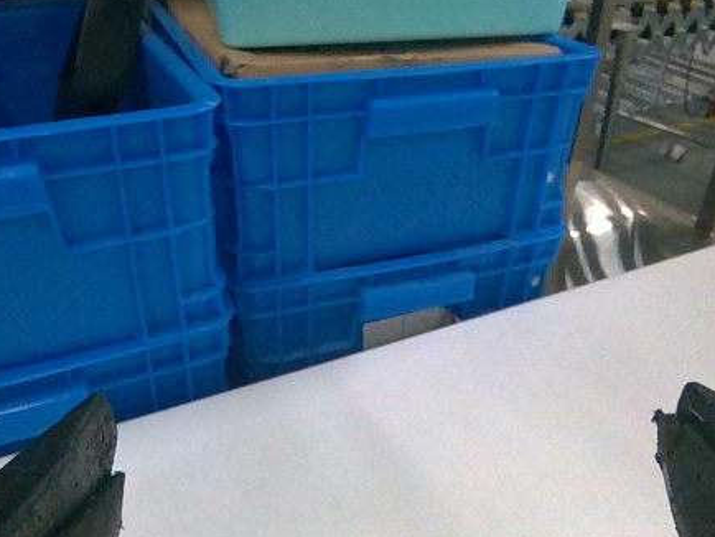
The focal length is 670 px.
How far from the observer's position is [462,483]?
41.5 centimetres

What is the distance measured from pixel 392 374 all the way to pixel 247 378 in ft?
0.426

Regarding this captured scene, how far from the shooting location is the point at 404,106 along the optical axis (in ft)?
1.546

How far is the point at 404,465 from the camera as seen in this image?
0.427 m

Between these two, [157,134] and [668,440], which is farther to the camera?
[157,134]

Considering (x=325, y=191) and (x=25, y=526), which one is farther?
(x=325, y=191)

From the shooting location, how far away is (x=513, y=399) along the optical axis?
48.3 centimetres

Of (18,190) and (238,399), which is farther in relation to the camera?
(238,399)

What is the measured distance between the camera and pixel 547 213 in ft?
1.983

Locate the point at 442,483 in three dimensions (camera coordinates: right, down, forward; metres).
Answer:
(0.052, 0.134, 0.415)

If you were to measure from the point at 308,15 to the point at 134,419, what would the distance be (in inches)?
13.00

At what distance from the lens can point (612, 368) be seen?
0.518 metres

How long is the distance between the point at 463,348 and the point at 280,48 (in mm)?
285

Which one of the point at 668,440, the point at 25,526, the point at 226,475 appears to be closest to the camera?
the point at 25,526

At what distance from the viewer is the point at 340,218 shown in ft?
1.684

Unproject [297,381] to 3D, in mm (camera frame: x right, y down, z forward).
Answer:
(-45, 84, 493)

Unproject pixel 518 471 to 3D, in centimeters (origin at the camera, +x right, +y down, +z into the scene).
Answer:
(10.1, 12.9, 42.4)

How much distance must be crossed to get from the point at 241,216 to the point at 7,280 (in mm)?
163

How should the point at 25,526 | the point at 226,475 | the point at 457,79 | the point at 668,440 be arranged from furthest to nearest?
the point at 457,79, the point at 226,475, the point at 668,440, the point at 25,526

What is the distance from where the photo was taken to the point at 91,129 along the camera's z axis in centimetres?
36.3

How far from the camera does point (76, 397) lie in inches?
16.87

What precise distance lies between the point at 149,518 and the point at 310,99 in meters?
0.285

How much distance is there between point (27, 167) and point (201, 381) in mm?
205
